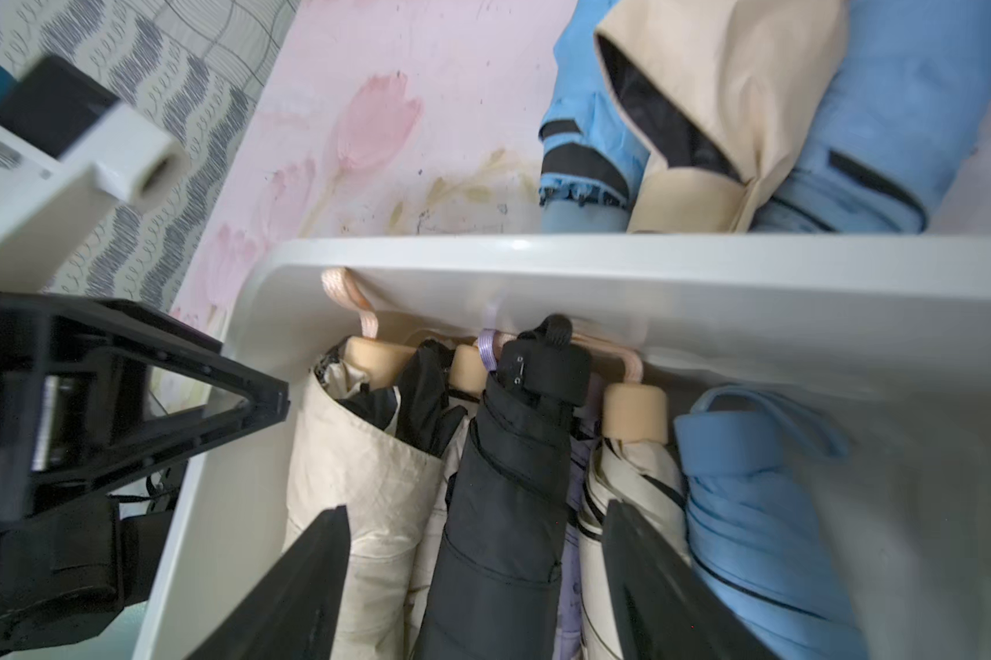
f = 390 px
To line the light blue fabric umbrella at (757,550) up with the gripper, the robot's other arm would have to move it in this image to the left.
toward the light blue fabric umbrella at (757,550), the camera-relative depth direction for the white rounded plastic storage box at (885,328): farther
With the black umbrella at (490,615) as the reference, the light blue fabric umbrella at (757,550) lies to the right in the picture.
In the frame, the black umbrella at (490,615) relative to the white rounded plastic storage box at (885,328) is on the left.
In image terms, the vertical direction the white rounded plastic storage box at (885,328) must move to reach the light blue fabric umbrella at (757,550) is down.
